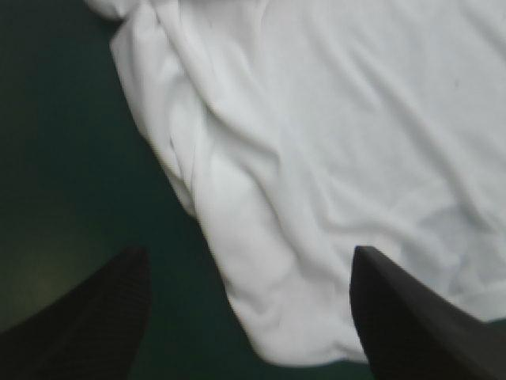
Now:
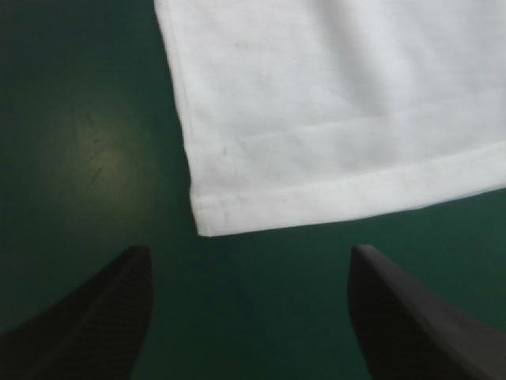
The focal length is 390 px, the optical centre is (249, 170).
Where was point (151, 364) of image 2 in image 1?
out of view
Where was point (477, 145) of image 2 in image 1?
hidden
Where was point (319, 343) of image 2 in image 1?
out of view
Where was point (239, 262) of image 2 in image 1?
out of view
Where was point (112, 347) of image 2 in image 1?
on the gripper
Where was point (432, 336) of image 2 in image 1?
on the gripper
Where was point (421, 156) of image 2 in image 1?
[328, 331]
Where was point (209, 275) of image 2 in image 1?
out of view
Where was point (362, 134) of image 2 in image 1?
[289, 319]
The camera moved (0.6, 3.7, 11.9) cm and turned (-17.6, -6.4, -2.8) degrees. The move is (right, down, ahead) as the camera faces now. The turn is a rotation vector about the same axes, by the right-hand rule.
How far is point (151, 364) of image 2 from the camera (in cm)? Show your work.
Match in image 1: out of view, so can't triangulate
Depth by eye ≈ 21.9 cm
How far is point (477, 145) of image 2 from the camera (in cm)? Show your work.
Match in image 1: hidden, so can't triangulate
Depth by eye ≈ 19.2 cm
